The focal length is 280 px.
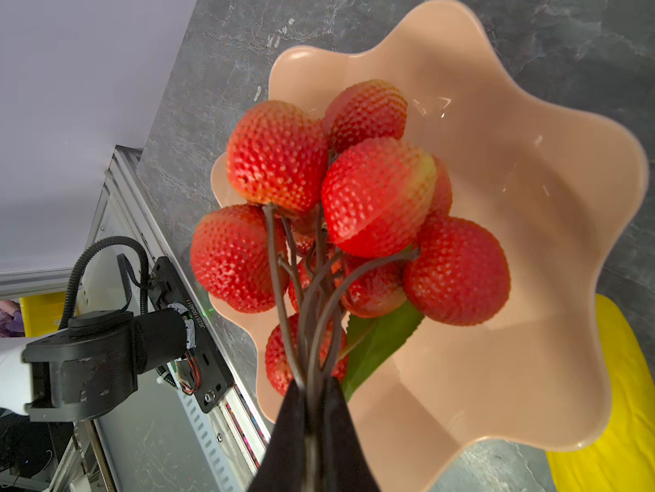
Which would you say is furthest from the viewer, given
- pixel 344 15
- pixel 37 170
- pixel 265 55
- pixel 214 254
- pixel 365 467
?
pixel 37 170

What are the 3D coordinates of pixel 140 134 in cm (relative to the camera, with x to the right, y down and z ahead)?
(-33.1, -18.4, 46.0)

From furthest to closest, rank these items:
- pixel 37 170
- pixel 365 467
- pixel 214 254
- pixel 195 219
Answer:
pixel 37 170 → pixel 195 219 → pixel 214 254 → pixel 365 467

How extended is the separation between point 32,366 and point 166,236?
0.193m

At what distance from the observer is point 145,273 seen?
37.1 centimetres

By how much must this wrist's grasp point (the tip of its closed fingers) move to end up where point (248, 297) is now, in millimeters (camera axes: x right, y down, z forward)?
(-21, -30, 2)

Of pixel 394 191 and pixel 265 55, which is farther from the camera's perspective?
pixel 265 55

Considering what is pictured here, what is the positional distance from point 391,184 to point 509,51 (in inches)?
6.55

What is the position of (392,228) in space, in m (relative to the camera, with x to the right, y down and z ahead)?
(0.019, -0.005, 0.081)

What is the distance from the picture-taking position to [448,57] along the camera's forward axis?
141 millimetres

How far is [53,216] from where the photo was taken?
468 mm

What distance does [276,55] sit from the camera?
26.7 centimetres

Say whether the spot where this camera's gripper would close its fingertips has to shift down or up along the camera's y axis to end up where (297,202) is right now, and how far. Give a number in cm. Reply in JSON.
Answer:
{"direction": "up", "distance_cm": 6.1}

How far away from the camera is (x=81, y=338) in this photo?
23.9 cm

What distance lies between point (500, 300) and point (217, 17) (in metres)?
0.390

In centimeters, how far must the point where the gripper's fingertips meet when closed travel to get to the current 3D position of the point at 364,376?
3.3

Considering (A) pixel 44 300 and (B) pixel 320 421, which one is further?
(A) pixel 44 300

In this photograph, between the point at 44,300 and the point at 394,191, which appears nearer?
the point at 394,191

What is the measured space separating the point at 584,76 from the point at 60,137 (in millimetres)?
603

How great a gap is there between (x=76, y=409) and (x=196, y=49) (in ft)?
1.258

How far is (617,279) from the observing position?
0.521ft

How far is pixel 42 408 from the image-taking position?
0.756 ft

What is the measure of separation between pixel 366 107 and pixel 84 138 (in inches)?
20.52

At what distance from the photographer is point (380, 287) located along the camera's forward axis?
10.1 centimetres

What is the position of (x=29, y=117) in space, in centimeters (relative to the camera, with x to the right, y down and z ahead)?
(-41.7, -16.8, 35.3)

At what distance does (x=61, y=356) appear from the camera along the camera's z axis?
0.751ft

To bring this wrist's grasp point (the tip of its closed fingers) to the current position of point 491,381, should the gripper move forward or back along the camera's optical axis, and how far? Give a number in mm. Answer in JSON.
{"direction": "forward", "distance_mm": 57}
